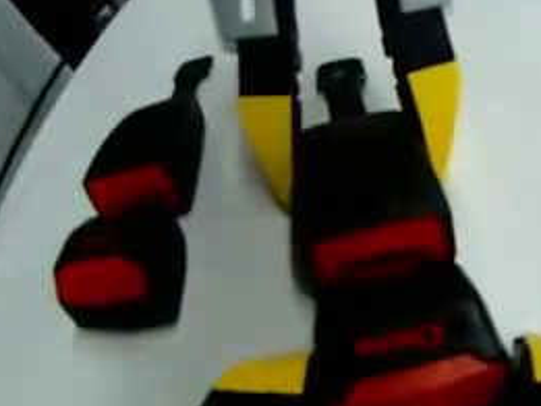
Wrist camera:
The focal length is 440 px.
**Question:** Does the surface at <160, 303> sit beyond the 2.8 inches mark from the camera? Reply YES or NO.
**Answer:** YES

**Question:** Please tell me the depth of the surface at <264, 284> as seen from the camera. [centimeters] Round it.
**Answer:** 16 centimeters

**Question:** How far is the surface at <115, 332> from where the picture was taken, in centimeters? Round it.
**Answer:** 17 centimeters

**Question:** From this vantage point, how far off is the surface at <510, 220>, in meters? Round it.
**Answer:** 0.15 meters

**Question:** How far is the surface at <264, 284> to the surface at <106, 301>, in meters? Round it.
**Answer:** 0.06 meters

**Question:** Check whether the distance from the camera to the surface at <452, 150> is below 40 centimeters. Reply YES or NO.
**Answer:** YES

